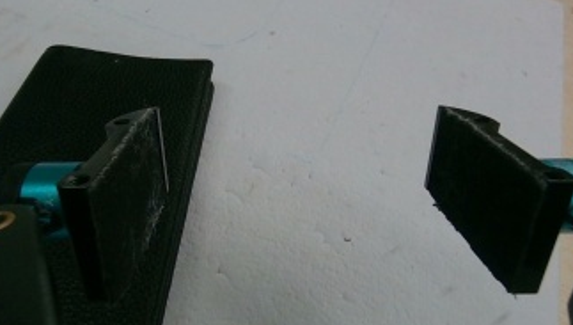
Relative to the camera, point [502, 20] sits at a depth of 28.8 cm.
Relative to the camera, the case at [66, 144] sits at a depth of 16.3 cm.
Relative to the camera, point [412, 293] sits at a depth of 16.5 cm.
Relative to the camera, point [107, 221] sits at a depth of 7.6 cm.
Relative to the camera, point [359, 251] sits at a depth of 17.3 cm.
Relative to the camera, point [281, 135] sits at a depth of 20.4 cm.
